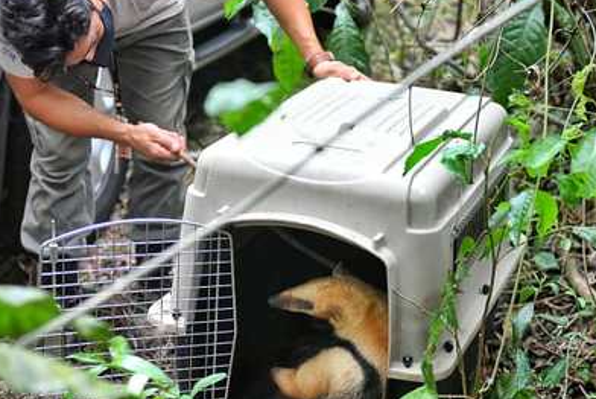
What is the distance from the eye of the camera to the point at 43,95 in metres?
2.88

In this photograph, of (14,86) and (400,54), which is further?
(400,54)

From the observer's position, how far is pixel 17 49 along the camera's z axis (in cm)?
272

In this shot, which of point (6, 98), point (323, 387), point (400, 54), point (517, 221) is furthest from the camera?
point (400, 54)

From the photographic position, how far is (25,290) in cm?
107

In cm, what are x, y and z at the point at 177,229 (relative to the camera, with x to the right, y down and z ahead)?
(-34, 8, 306)

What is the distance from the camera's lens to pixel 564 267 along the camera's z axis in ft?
10.7

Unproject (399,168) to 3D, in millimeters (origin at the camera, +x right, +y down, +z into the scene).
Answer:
(226, -69, 2409)

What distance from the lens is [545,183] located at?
3.78m

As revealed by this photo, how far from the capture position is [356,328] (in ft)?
8.64

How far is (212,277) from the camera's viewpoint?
2619 mm

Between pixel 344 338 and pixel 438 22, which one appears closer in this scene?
pixel 344 338

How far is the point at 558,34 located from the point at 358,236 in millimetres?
1417

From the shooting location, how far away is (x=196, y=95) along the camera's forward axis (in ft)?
15.7

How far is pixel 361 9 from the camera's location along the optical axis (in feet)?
13.3

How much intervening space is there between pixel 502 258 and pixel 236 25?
197 centimetres

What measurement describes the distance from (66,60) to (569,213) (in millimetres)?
1631

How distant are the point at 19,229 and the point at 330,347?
1358 millimetres

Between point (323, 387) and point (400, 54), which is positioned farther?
point (400, 54)

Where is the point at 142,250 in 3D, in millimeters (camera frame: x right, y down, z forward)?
(-496, 163, 3463)

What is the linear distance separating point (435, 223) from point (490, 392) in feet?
1.96

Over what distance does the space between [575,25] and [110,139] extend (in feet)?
4.10

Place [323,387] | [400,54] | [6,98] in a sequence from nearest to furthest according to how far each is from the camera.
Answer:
[323,387] < [6,98] < [400,54]
